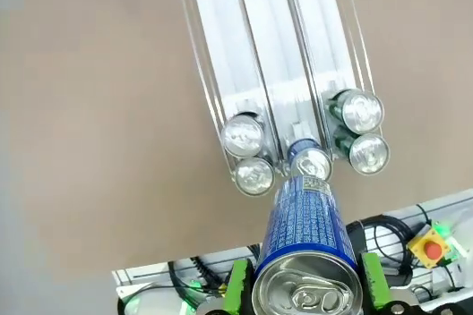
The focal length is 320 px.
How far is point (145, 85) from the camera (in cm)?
48.9
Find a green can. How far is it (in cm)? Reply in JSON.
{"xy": [366, 150], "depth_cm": 38.7}
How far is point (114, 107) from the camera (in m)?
0.498
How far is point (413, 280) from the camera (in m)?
0.776
